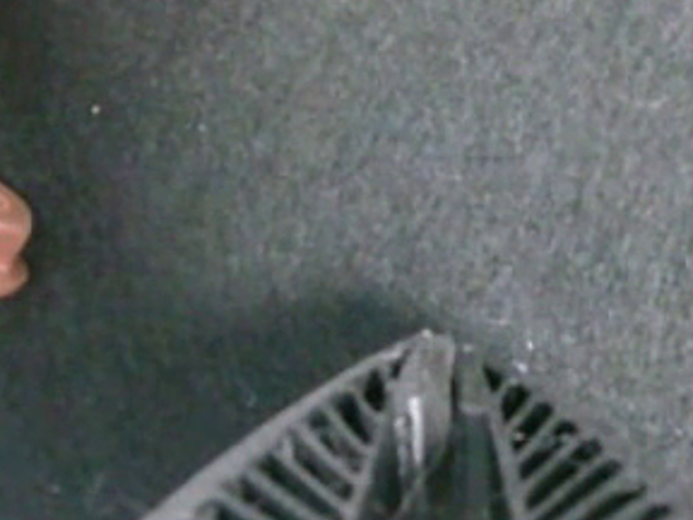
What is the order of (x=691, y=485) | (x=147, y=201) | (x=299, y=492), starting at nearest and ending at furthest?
(x=299, y=492)
(x=691, y=485)
(x=147, y=201)

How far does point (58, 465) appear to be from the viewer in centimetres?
16.3

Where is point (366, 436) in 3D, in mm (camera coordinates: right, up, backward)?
(2, -19, -119)

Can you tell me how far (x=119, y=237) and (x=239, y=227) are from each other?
0.019m

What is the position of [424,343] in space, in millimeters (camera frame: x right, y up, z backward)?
(10, -10, -134)

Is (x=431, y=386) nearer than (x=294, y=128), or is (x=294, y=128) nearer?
(x=431, y=386)

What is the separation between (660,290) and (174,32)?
78 mm

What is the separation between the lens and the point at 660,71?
137mm

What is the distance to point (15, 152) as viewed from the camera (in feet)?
0.551

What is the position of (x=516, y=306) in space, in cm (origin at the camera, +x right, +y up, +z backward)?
(2.2, -0.6, -14.2)

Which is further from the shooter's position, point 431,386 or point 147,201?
point 147,201

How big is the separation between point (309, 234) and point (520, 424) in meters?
0.048

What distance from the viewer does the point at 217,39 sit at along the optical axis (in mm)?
158

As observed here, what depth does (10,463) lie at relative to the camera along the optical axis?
0.165 m

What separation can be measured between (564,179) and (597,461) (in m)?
0.047

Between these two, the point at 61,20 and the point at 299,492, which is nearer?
the point at 299,492

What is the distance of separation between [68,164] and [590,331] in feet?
0.261

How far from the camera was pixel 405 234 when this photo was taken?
0.148 meters

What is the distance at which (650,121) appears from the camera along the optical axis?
137 mm

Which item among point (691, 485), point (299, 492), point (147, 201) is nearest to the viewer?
point (299, 492)

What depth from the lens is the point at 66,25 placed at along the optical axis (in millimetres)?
166

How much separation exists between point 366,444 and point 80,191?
0.069m

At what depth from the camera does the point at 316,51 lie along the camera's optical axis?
0.153 metres
